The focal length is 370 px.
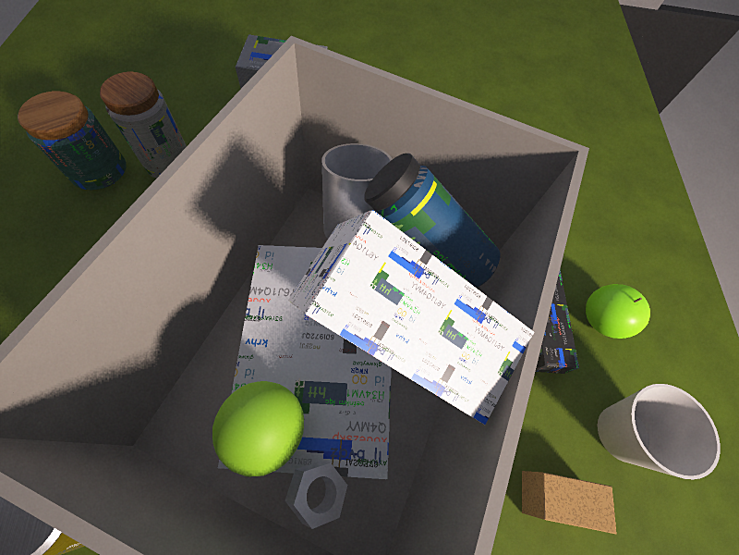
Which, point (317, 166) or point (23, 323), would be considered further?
point (317, 166)

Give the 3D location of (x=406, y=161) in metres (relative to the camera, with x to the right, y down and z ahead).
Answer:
(0.032, -0.098, 0.316)

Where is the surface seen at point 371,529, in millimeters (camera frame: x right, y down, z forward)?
(2, 255, 379)

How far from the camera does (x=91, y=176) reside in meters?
0.50

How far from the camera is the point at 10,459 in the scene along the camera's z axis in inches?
8.43

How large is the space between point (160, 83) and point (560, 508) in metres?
0.81

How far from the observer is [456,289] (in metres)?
0.23

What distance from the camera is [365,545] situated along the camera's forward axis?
37.3cm

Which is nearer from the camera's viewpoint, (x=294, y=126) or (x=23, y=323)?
(x=23, y=323)

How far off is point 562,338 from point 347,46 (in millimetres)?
636

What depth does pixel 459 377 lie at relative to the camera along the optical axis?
0.765ft

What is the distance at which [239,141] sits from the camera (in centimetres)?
34.5

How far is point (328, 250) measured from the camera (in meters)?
0.25

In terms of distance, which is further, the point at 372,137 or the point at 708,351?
the point at 708,351

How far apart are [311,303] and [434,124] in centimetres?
25.5

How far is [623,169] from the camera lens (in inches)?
24.90

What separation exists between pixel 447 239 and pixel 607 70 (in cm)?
69.0
